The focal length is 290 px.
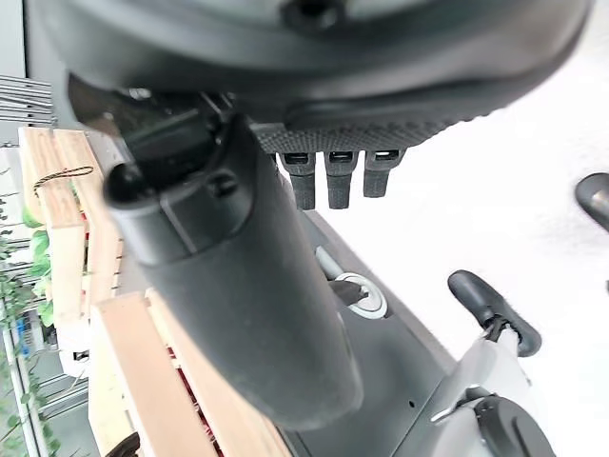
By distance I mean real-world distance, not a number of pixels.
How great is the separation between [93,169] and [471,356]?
960 mm

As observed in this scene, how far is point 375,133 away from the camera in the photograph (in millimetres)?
80

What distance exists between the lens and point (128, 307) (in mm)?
445

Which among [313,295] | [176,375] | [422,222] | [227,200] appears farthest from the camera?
[422,222]

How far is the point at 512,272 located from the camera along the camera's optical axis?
1.765 ft

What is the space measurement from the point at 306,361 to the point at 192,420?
0.39 m

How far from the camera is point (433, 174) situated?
590 mm

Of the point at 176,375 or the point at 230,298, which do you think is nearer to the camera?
the point at 230,298

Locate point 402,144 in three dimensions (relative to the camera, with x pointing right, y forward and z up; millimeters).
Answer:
(30, 86, 27)

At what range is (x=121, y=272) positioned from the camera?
29.68 inches

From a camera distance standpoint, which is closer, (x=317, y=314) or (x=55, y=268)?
(x=317, y=314)

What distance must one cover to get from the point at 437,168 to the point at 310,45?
2.021 feet

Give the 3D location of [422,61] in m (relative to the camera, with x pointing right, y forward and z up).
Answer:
(0.018, 0.044, 0.026)

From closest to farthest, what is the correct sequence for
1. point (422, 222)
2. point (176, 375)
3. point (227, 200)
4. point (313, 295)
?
1. point (227, 200)
2. point (313, 295)
3. point (176, 375)
4. point (422, 222)

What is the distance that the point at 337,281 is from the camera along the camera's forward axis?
2.267 ft

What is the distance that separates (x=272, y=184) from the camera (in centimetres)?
6.5

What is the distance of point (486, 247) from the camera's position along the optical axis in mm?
556

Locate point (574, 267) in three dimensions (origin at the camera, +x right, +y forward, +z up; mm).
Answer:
(462, 485, -54)

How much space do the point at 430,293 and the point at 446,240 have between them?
0.410 feet

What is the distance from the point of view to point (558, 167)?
0.48m

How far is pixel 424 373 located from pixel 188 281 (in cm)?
66.7

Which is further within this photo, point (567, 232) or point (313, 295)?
point (567, 232)

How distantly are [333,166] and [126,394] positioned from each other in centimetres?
41.2
